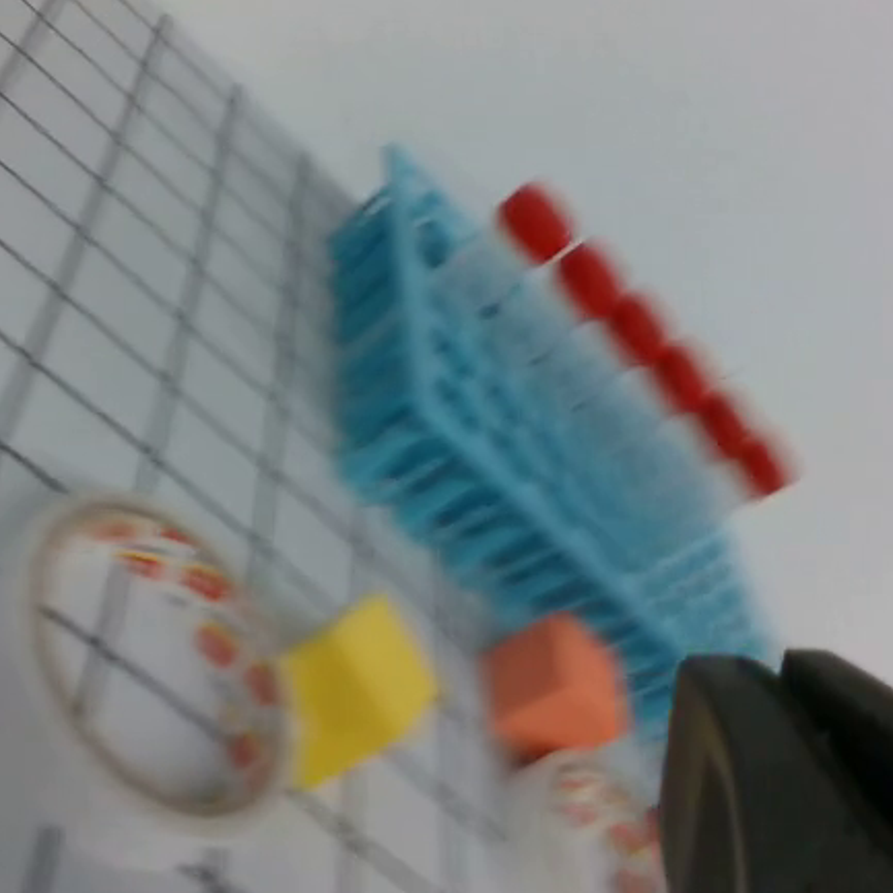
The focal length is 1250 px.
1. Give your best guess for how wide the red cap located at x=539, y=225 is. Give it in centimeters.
That'd be about 2.8 centimeters.
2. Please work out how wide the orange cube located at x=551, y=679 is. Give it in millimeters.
I'd estimate 50 millimeters.
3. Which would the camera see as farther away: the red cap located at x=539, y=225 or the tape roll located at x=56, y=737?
The more distant is the red cap.
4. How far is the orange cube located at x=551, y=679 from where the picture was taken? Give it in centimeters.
Approximately 43.9 centimeters.
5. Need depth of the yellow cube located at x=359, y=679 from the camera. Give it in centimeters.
The yellow cube located at x=359, y=679 sits about 32.6 centimeters away.
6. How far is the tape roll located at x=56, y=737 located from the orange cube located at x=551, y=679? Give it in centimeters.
The distance is about 22.9 centimeters.
